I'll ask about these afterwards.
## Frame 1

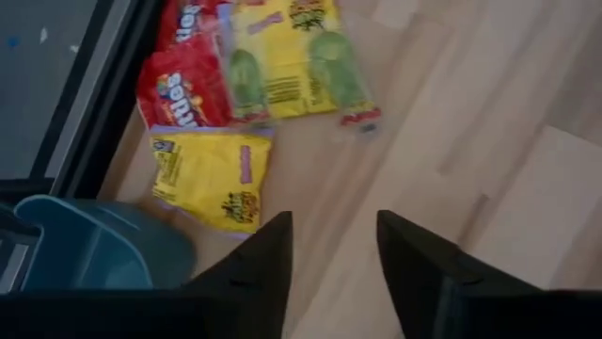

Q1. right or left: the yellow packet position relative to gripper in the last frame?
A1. left

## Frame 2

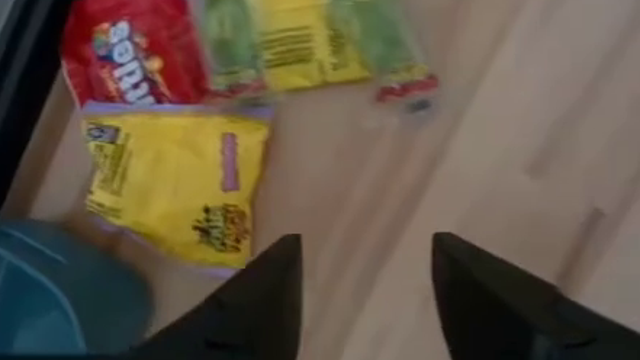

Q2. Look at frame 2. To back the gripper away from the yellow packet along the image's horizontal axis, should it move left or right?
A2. right

